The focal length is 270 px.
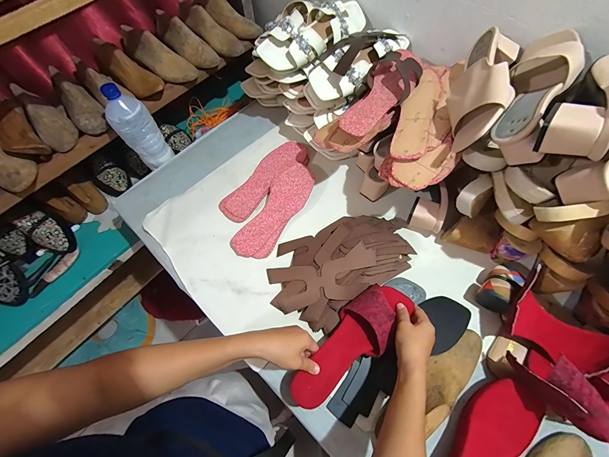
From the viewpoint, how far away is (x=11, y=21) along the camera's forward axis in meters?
0.447

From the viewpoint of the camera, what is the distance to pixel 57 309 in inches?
27.98

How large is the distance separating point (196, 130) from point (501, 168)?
86.4 centimetres

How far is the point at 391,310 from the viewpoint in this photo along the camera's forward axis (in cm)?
46.9

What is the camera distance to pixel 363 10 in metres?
0.637

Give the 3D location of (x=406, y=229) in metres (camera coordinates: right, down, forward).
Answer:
(0.218, 0.001, 0.584)

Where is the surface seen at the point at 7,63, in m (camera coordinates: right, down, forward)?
(-0.730, -0.405, 0.673)

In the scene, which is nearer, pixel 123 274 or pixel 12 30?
pixel 12 30

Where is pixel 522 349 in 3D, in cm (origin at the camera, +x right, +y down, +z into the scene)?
(38.1, 21.1, 48.0)

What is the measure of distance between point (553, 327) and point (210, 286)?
24.01 inches

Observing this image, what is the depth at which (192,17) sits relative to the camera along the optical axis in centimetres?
75.6

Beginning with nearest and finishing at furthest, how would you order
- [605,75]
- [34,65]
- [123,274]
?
[605,75] → [34,65] → [123,274]

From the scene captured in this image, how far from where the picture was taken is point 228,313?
0.525 metres

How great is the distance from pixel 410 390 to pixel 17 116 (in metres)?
0.949

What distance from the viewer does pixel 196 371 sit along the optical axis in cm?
35.5

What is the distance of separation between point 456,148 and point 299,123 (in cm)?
37.5

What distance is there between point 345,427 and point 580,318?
46.6 cm

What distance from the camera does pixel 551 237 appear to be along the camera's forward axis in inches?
16.20

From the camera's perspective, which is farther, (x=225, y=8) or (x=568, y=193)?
(x=225, y=8)

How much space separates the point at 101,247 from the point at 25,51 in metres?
0.505

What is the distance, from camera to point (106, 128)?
0.658 metres

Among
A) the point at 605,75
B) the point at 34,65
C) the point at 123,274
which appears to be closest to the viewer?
the point at 605,75

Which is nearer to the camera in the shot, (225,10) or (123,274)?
(225,10)
